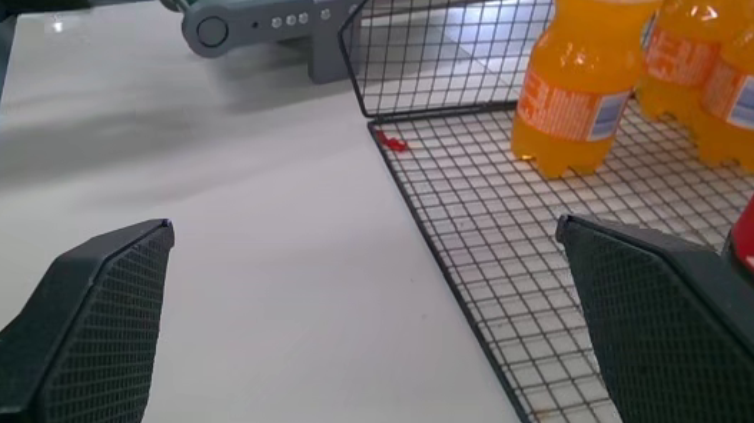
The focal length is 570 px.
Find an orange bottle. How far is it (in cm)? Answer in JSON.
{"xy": [575, 63], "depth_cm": 31.2}
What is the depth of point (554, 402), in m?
0.239
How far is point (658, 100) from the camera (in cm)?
40.7
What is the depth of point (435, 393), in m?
0.242
